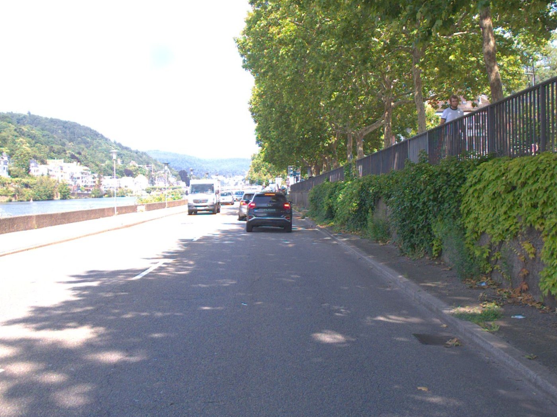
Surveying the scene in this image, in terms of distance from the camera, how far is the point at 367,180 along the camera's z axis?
2053cm

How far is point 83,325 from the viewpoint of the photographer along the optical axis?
24.0 feet

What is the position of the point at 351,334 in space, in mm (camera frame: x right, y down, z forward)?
(801, 1334, 7143)

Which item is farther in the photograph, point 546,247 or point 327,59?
point 327,59

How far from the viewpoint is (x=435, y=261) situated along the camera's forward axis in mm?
12711

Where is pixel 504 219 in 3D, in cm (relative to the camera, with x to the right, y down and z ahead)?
(323, 15, 922)

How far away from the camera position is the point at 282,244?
61.4ft

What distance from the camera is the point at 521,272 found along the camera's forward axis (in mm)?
8777

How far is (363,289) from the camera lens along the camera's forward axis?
1039 centimetres

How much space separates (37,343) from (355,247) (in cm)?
1125

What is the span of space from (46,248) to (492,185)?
13512 millimetres

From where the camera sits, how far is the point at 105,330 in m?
7.15

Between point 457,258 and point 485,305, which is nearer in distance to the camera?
point 485,305

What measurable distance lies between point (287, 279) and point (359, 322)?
12.5ft

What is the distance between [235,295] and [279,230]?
50.7 ft

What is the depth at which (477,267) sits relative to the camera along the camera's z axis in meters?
10.3

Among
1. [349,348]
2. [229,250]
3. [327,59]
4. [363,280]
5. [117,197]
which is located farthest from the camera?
[117,197]

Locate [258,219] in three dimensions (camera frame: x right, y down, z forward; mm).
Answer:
(-772, 404, 24338)

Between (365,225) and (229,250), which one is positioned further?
(365,225)

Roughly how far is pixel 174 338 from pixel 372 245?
35.1ft

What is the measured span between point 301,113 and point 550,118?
3116 cm

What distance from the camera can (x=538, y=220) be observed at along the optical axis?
809 cm

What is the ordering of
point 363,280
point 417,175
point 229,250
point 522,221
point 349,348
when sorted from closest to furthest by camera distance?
1. point 349,348
2. point 522,221
3. point 363,280
4. point 417,175
5. point 229,250
